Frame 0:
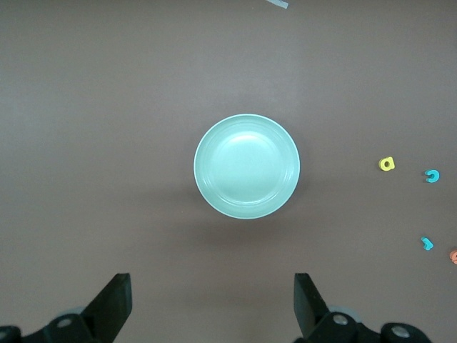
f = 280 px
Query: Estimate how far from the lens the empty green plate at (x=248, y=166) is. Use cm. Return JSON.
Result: {"estimate_cm": 53.2}
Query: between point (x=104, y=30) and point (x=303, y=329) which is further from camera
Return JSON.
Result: {"estimate": "point (x=104, y=30)"}
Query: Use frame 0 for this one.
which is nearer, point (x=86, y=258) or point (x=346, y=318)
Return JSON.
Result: {"estimate": "point (x=346, y=318)"}
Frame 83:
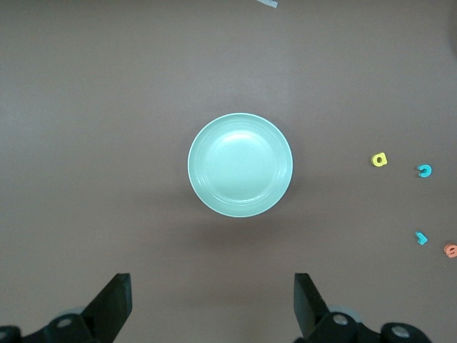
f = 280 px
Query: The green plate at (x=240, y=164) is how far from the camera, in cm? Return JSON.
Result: {"estimate_cm": 53.6}
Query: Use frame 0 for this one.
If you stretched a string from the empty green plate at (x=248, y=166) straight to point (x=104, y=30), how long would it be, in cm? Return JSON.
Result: {"estimate_cm": 36.8}
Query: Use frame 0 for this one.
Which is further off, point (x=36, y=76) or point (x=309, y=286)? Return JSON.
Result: {"estimate": "point (x=36, y=76)"}
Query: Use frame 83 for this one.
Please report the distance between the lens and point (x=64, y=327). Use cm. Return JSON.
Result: {"estimate_cm": 10.0}
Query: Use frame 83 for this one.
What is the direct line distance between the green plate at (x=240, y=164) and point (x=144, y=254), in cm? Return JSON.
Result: {"estimate_cm": 27.4}
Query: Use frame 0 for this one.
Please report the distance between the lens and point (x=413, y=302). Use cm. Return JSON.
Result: {"estimate_cm": 56.9}
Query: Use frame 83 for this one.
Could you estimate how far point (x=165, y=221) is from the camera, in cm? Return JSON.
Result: {"estimate_cm": 56.2}
